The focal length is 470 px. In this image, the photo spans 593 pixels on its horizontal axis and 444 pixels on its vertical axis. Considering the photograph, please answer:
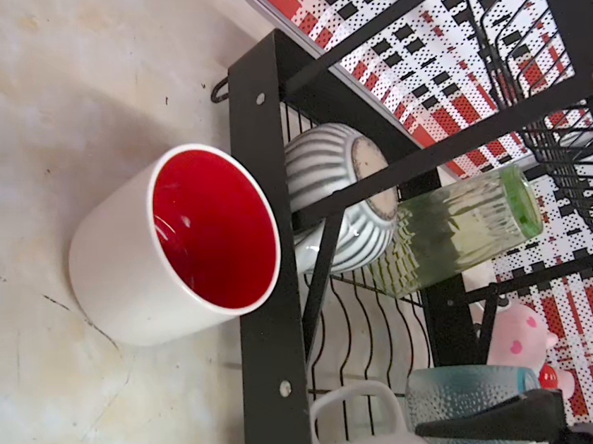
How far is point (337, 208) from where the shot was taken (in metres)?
0.280

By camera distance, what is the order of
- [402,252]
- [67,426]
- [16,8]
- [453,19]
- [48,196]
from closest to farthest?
1. [67,426]
2. [48,196]
3. [16,8]
4. [402,252]
5. [453,19]

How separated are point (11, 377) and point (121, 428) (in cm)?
6.1

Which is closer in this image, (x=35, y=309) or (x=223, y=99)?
(x=35, y=309)

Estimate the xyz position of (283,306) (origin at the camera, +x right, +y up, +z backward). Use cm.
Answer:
(-0.8, -4.7, -27.8)

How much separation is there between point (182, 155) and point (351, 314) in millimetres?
231

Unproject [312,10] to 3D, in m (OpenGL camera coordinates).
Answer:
(0.018, 0.241, -0.599)

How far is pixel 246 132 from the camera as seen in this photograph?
34.7cm

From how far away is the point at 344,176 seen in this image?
1.019ft

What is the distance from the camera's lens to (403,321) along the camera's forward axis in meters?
0.478

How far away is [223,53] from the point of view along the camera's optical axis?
42.5cm

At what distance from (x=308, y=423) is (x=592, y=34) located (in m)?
0.214

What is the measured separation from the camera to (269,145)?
1.068 feet

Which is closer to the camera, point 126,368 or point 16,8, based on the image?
point 126,368

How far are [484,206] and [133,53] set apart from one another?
11.53 inches

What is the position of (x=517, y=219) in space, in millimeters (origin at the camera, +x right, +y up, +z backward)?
(175, 1, -385)

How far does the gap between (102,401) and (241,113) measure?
21.0cm

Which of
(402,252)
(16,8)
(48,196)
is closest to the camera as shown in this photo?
(48,196)

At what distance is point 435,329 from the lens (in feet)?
1.706

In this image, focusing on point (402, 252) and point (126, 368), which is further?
point (402, 252)

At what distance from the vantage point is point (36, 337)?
0.735 ft

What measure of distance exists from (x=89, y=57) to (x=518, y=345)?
21.99 inches

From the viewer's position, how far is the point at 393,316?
18.51 inches
